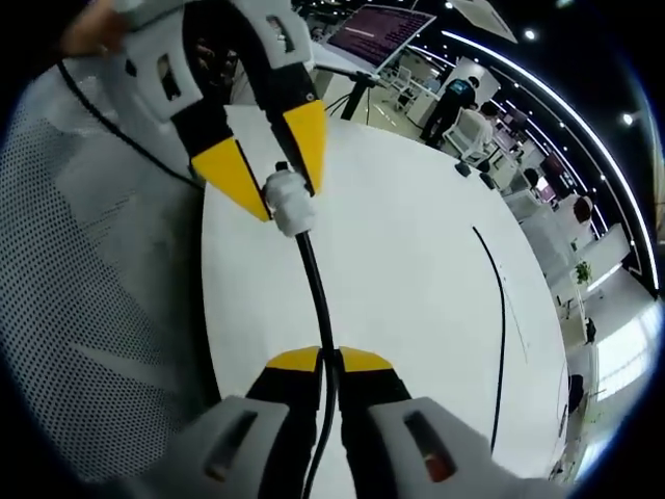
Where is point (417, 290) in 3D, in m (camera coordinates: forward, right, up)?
(0.289, 0.118, -0.054)

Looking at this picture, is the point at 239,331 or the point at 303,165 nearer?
the point at 303,165

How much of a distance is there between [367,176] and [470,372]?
1.253 ft

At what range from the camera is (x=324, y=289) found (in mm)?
237

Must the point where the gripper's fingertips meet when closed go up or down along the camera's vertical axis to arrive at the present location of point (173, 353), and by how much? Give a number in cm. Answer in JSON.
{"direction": "down", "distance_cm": 3.0}

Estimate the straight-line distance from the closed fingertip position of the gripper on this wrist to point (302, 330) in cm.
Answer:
8.8

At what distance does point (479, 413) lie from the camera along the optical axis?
0.215 meters

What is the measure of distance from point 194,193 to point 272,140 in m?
0.177

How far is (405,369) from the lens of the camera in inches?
8.66

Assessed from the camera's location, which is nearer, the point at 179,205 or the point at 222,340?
the point at 222,340

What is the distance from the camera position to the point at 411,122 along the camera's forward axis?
3.670 meters

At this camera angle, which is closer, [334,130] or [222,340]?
[222,340]

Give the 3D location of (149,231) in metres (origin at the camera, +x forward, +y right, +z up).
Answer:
(0.180, -0.205, 0.023)

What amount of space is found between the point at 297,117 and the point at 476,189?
2.660 ft

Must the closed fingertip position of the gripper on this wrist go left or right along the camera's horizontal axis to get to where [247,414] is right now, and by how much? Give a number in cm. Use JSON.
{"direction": "left", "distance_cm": 2.9}

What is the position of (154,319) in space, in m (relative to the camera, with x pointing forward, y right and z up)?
(0.145, -0.164, -0.062)

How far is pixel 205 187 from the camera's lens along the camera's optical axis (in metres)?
0.242

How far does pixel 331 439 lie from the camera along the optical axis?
153 mm

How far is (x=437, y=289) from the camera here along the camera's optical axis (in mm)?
306

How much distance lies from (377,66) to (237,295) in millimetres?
554

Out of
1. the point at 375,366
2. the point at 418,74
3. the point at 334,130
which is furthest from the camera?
the point at 418,74

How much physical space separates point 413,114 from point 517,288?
4.344 m

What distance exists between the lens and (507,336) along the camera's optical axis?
326 mm

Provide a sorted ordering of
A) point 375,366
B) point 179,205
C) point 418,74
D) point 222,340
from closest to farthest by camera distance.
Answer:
point 375,366 → point 222,340 → point 179,205 → point 418,74

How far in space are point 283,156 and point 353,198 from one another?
0.442 feet

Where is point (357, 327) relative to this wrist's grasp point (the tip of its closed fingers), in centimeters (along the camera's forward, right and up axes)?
(10.2, 2.3, -2.1)

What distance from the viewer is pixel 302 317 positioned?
0.694ft
